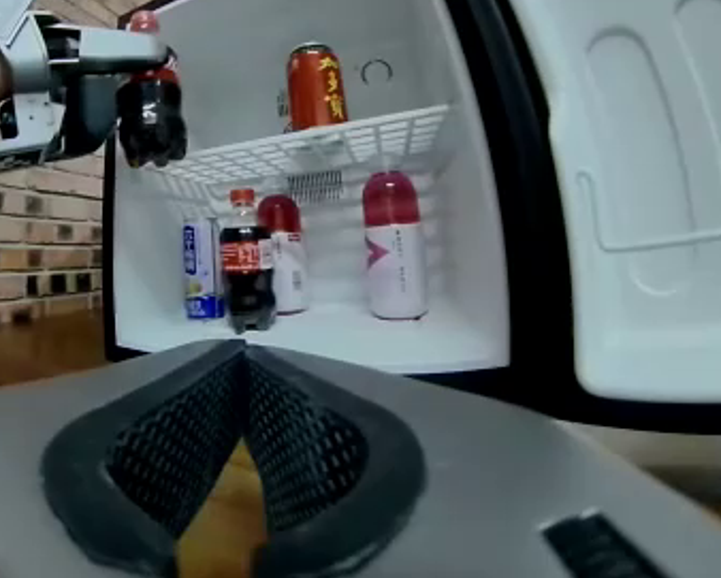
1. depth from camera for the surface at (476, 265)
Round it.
12 in
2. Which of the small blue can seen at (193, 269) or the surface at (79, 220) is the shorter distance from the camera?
The small blue can seen at (193, 269)
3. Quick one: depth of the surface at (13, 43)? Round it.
3 in
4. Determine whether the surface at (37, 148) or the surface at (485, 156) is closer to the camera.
The surface at (37, 148)
